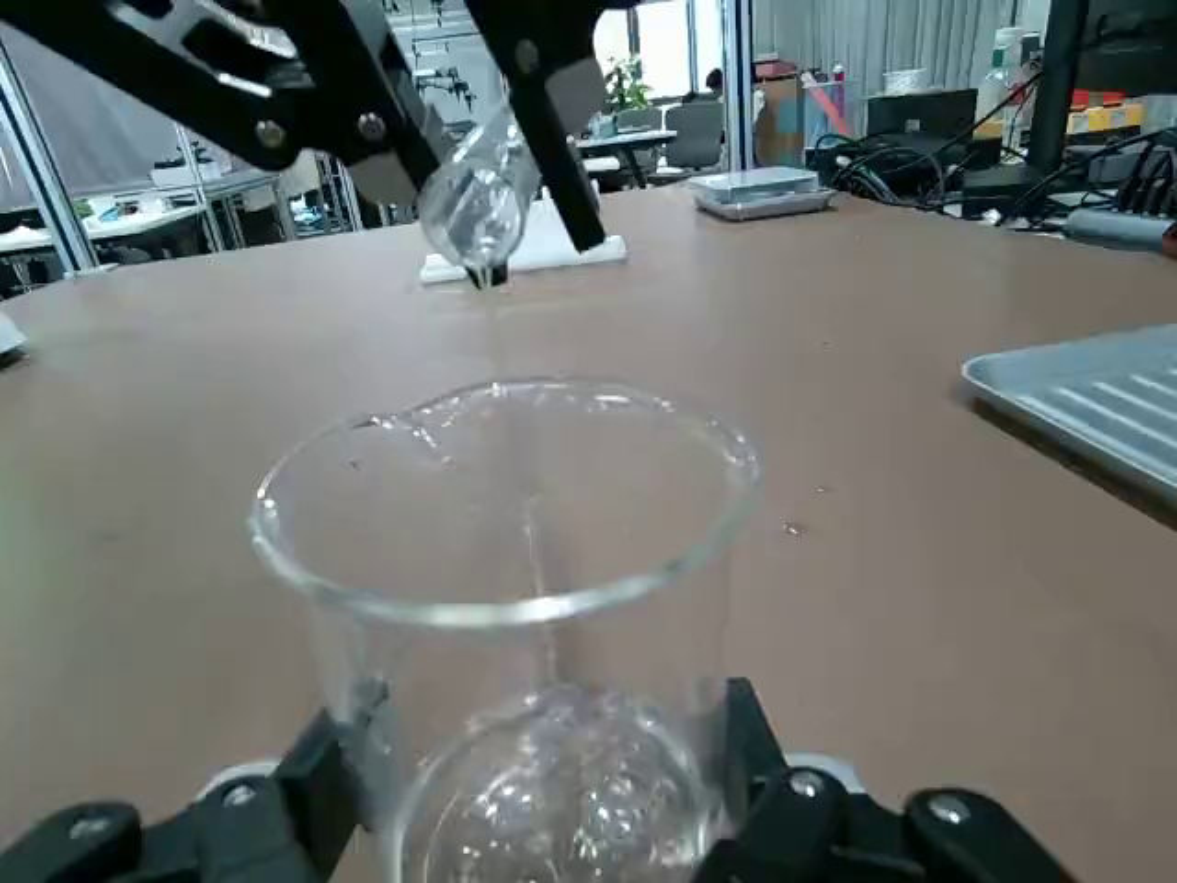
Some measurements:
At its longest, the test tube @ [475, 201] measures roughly 3.9 centimeters.
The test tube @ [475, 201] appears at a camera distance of 19.2 centimeters.
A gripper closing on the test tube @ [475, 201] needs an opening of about 2.6 centimeters.
